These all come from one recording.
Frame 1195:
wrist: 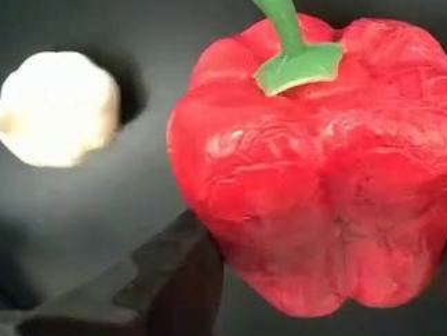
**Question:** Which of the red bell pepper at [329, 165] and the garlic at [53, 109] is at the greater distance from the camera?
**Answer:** The garlic sits farther back.

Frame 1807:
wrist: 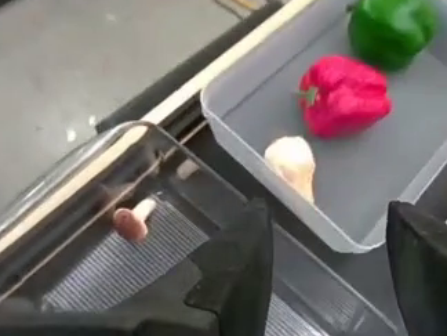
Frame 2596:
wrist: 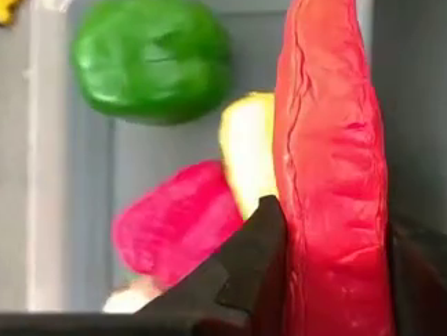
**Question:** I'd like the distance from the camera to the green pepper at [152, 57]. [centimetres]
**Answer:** Maybe 23.7cm.

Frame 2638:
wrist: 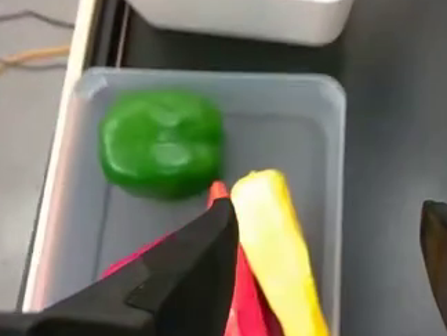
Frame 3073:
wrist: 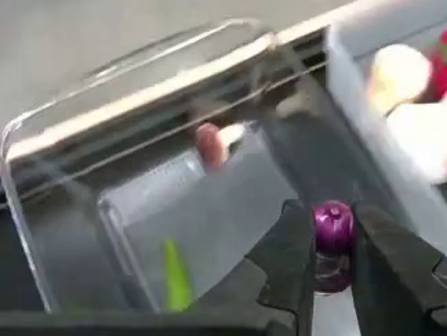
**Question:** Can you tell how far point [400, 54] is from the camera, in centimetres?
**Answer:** That's 30.8cm.

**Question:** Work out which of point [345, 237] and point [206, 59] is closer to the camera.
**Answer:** Point [345, 237] sits closer.

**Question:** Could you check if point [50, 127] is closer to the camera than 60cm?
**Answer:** Yes

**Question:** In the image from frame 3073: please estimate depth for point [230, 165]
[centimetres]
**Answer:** Maybe 33.2cm.

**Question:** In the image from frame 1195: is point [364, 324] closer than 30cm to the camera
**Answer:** Yes

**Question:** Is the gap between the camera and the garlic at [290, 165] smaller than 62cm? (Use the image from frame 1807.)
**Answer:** Yes

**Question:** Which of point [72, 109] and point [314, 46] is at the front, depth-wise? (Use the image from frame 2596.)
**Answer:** Going with point [314, 46].

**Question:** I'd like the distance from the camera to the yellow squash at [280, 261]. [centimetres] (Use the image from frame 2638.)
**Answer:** Roughly 26.7cm.

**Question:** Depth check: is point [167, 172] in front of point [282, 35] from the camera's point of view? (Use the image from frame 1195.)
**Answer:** No

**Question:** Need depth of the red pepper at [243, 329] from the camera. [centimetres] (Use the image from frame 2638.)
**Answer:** Roughly 27.0cm.

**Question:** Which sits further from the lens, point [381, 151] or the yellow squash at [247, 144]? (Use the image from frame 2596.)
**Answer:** The yellow squash at [247, 144] is further.

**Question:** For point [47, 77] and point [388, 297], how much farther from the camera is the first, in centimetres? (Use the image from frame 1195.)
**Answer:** The gap is 6.0cm.

